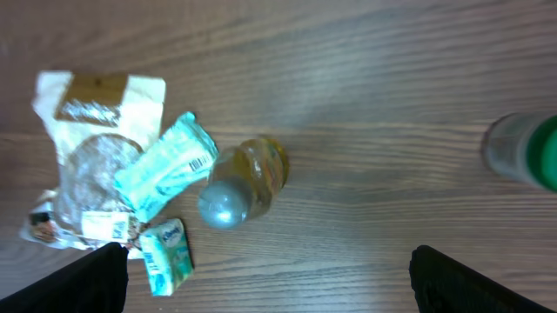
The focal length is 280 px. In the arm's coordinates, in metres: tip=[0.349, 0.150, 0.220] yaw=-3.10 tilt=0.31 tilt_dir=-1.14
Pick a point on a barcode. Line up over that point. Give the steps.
Barcode: at (197, 163)
Going straight down, the gripper lands at: (302, 157)
Gap right in the picture ≈ -0.116 m
Gap up in the picture ≈ -0.007 m
Picture right, in the arm's axes = (cos(yaw), sin(yaw)) = (cos(-3.10), sin(-3.10)) = (-0.999, -0.042)
Picture up, in the arm's axes = (-sin(yaw), cos(yaw)) = (0.042, -0.999)
Move = gap right × picture right + gap up × picture up = -0.116 × (-0.999, -0.042) + (-0.007) × (0.042, -0.999) = (0.116, 0.012) m
Target = tip + move = (0.349, 0.150) + (0.116, 0.012) = (0.465, 0.162) m
Length of the move = √(0.116² + 0.012²) = 0.117 m
Lined up before moving (within 0.02 m)? 0.117 ≥ 0.02, so no
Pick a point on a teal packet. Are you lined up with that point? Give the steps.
Teal packet: at (163, 242)
Going straight down, the gripper lands at: (302, 157)
Gap right in the picture ≈ -0.150 m
Gap up in the picture ≈ -0.092 m
Picture right, in the arm's axes = (cos(yaw), sin(yaw)) = (cos(-3.10), sin(-3.10)) = (-0.999, -0.042)
Picture up, in the arm's axes = (-sin(yaw), cos(yaw)) = (0.042, -0.999)
Move = gap right × picture right + gap up × picture up = -0.150 × (-0.999, -0.042) + (-0.092) × (0.042, -0.999) = (0.146, 0.098) m
Target = tip + move = (0.349, 0.150) + (0.146, 0.098) = (0.495, 0.248) m
Length of the move = √(0.146² + 0.098²) = 0.176 m
Lined up (within 0.02 m)? 0.176 ≥ 0.02, so no
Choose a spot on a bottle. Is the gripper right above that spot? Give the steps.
Bottle: at (519, 144)
Going straight down, the gripper lands at: (302, 157)
Gap right in the picture ≈ 0.187 m
Gap up in the picture ≈ 0.024 m
Picture right, in the arm's axes = (cos(yaw), sin(yaw)) = (cos(-3.10), sin(-3.10)) = (-0.999, -0.042)
Picture up, in the arm's axes = (-sin(yaw), cos(yaw)) = (0.042, -0.999)
Move = gap right × picture right + gap up × picture up = 0.187 × (-0.999, -0.042) + 0.024 × (0.042, -0.999) = (-0.186, -0.032) m
Target = tip + move = (0.349, 0.150) + (-0.186, -0.032) = (0.163, 0.118) m
Length of the move = √((-0.186)² + (-0.032)²) = 0.189 m
Lined up (within 0.02 m)? 0.189 ≥ 0.02, so no
